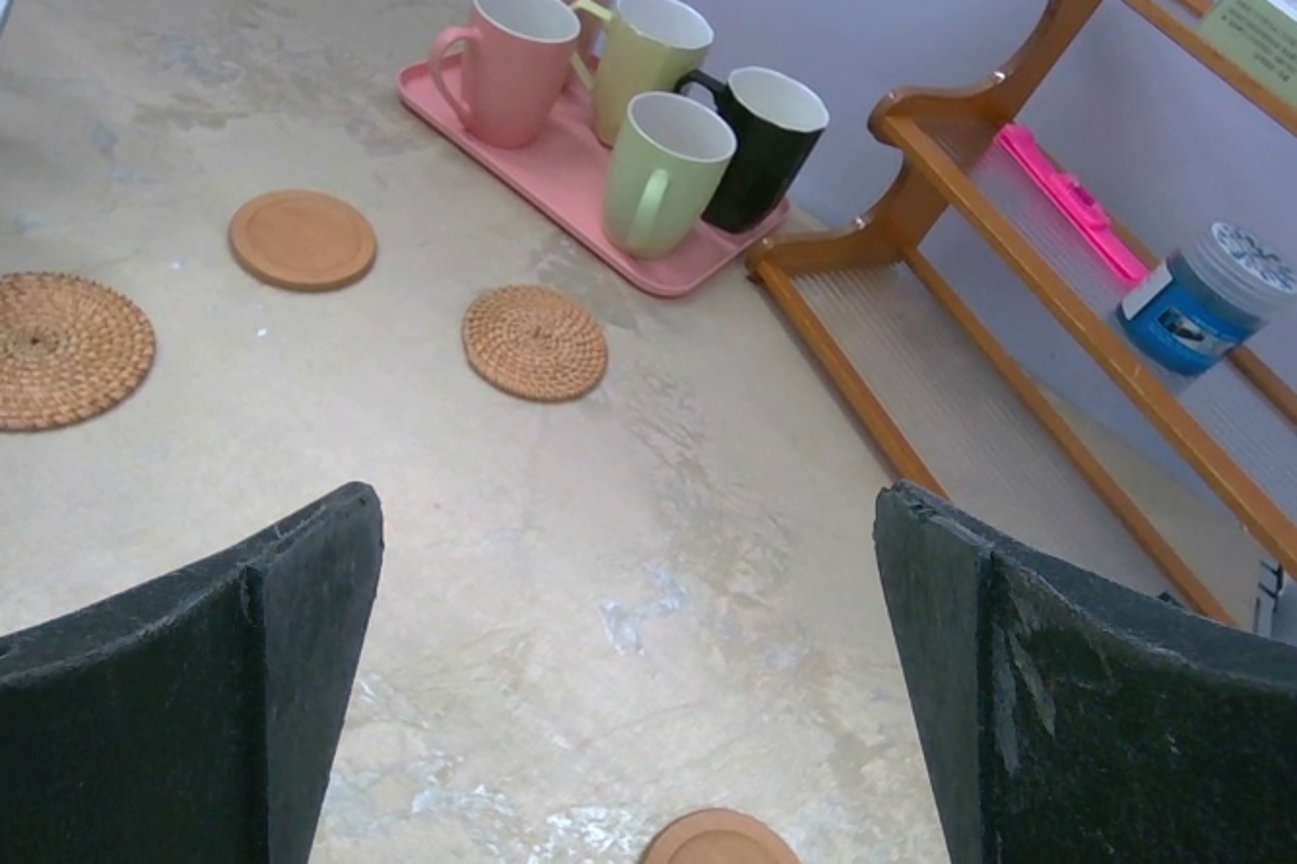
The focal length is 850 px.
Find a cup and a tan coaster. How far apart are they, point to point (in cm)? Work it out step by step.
Cup: at (521, 33), depth ≈ 59.8 cm
Tan coaster: at (298, 233), depth ≈ 54.8 cm
Gap in the image plane ≈ 20.7 cm
Depth gap = 59.8 - 54.8 = 5.0 cm
Total distance = sqrt(gap in the image plane^2 + depth gap^2) = sqrt(20.7^2 + 5.0^2) = 21.3 cm
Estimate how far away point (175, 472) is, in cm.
42.5
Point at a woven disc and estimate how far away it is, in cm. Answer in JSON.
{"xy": [30, 350], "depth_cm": 43.6}
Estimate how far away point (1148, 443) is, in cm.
70.8
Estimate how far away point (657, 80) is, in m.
0.665
